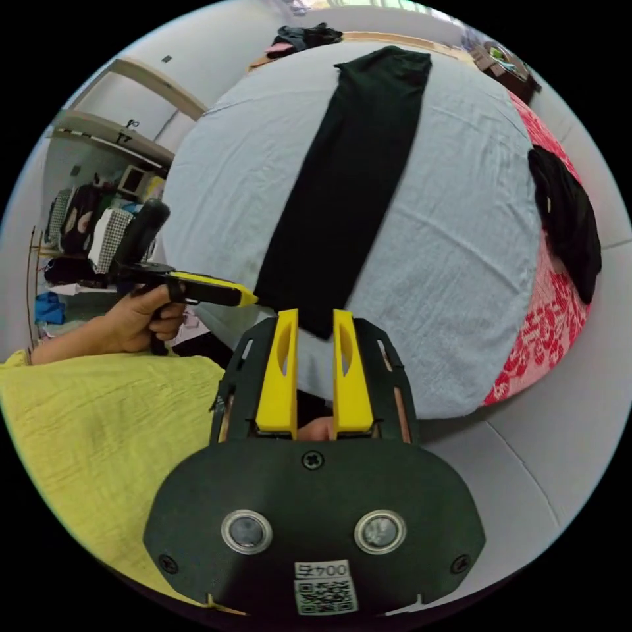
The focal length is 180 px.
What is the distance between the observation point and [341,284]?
0.29 metres

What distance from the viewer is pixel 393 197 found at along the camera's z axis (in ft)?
0.86

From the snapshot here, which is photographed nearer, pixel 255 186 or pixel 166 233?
pixel 255 186

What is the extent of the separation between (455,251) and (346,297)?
20.5 centimetres

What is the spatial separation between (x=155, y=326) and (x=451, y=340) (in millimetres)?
458

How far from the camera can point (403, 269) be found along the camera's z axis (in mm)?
268

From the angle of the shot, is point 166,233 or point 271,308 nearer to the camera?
point 271,308

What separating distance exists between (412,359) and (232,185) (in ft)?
1.78

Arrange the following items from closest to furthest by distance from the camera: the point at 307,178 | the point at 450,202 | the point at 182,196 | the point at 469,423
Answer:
the point at 450,202, the point at 307,178, the point at 182,196, the point at 469,423

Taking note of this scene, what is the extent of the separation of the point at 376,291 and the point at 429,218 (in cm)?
16.2

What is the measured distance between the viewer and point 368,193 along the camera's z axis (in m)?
0.27

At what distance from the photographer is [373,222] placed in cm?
27.0

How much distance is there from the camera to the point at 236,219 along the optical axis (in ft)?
1.15

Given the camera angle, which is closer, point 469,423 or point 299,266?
point 299,266

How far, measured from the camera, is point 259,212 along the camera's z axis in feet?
1.09

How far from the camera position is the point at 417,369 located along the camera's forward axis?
27.0 centimetres

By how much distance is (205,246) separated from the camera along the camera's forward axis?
379 millimetres

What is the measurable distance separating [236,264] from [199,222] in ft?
0.68

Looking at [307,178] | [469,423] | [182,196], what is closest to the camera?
[307,178]

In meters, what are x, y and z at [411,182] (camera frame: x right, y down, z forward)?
(0.169, -0.249, 0.249)

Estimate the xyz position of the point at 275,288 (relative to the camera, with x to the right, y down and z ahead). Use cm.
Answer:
(-7.5, -5.8, 32.0)

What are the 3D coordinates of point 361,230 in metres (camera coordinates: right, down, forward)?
(0.072, -0.150, 0.276)

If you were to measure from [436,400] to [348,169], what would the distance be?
0.44 metres
